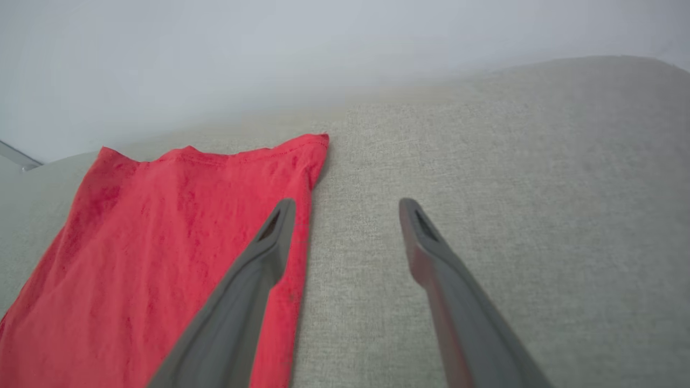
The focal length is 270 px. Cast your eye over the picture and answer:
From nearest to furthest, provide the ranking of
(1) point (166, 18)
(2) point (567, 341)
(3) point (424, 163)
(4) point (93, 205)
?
(2) point (567, 341)
(3) point (424, 163)
(4) point (93, 205)
(1) point (166, 18)

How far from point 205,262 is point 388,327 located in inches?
6.20

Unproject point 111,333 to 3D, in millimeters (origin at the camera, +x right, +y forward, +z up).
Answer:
(-189, 201, -116)

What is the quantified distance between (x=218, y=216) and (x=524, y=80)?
1.125ft

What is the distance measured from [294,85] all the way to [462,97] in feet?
1.04

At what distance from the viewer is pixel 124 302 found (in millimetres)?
215

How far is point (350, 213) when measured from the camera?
0.704 ft

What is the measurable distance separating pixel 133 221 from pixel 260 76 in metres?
0.32

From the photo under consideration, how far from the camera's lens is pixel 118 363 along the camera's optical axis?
0.611 feet

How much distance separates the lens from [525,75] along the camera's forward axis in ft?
0.92

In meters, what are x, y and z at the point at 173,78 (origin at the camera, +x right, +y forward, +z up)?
(-0.321, 0.479, 0.210)

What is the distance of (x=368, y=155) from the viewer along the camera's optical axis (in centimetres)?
24.8

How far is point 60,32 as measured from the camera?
16.09 inches

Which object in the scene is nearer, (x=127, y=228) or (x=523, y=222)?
(x=523, y=222)

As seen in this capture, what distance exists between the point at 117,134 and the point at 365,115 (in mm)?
658

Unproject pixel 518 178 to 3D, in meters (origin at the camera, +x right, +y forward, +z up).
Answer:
(0.136, 0.202, 0.010)

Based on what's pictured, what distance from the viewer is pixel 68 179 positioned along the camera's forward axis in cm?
36.9

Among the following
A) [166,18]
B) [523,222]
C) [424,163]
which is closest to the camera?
[523,222]

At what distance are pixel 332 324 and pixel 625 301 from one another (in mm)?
177

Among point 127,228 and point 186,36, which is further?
point 186,36

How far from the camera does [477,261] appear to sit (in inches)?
6.81

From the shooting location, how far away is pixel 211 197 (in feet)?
0.85

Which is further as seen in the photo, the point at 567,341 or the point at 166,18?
the point at 166,18
